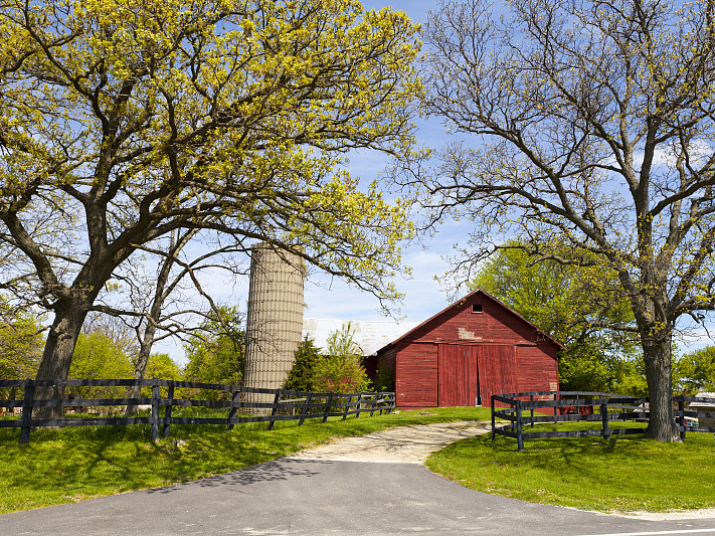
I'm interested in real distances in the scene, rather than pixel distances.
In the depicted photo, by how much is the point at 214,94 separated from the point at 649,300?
521 inches

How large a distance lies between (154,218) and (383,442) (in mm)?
10183

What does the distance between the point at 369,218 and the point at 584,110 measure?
29.0 ft

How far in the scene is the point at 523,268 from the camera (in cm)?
2003

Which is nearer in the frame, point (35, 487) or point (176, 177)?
point (35, 487)

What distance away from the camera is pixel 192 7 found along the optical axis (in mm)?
12005

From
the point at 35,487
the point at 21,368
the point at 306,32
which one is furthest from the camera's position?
the point at 21,368

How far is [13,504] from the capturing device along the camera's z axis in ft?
30.0

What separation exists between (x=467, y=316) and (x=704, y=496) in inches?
907

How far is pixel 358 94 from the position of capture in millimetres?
13368

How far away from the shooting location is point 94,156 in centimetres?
1480

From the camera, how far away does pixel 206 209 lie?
14927 millimetres

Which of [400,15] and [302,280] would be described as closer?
[400,15]

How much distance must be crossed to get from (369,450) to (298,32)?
468 inches

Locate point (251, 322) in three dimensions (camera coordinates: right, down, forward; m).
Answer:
(-6.16, 3.17, 31.89)

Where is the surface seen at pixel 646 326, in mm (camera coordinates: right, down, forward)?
(8195, 1656, 15339)

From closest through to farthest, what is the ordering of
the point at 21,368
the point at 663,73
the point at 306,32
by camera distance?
the point at 306,32 < the point at 663,73 < the point at 21,368

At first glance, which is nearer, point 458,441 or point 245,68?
point 245,68

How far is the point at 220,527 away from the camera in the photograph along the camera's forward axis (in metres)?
7.66

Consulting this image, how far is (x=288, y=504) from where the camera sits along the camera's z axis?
9.22 metres

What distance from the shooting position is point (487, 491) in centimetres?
1110

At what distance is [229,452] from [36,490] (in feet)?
15.8

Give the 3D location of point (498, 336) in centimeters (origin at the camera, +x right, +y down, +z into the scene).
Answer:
(879, 427, 3385)
